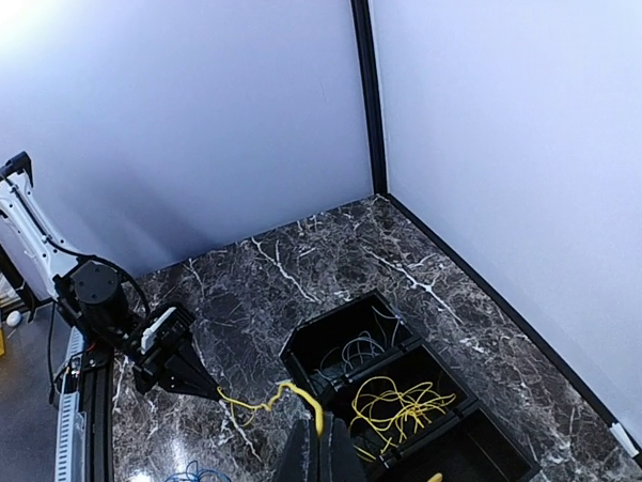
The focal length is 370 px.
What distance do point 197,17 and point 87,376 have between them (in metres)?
0.749

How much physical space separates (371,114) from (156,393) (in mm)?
772

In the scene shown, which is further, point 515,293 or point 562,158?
point 515,293

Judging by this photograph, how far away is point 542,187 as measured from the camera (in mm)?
461

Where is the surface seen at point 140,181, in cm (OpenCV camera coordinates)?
(-40.7, -13.6, 75.2)

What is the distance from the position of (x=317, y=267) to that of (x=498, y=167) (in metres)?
0.404

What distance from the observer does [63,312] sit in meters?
0.609

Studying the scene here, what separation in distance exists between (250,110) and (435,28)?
428mm

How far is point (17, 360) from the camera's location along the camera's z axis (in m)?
0.625

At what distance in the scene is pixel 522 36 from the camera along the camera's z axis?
15.21 inches

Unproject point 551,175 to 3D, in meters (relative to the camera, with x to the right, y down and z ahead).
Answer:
(0.321, -0.092, 0.436)

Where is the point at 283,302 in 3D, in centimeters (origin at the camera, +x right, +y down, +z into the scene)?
(-7.1, 11.7, 68.6)

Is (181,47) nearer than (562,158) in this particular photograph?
No

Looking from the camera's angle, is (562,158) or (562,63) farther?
(562,158)

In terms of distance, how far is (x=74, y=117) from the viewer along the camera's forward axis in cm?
61.8

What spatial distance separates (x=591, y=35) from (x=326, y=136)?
653 millimetres

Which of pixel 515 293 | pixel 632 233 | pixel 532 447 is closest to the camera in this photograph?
pixel 632 233

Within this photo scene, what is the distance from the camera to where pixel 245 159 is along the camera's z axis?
826 millimetres

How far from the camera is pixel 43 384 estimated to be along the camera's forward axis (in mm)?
568

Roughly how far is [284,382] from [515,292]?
0.425 meters

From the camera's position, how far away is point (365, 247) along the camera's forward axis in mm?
783

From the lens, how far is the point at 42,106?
57.3cm

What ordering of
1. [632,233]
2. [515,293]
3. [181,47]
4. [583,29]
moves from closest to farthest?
[583,29] < [632,233] < [515,293] < [181,47]
